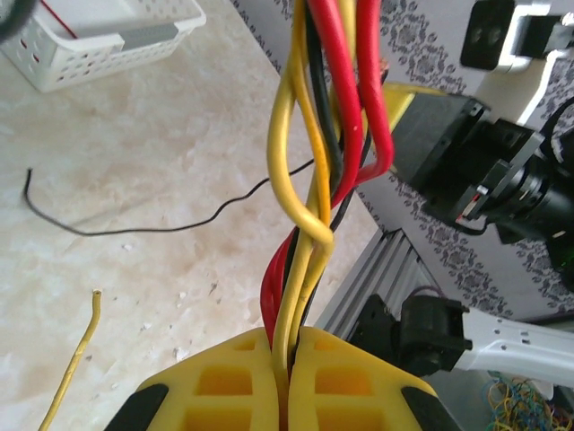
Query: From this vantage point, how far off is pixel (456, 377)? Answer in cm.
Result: 63.1 cm
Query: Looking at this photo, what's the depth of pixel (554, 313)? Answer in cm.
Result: 65.8 cm
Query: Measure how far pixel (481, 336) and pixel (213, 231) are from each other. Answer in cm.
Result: 33.1 cm
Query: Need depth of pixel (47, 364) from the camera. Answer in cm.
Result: 26.7 cm
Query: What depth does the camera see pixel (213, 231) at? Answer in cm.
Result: 42.1 cm
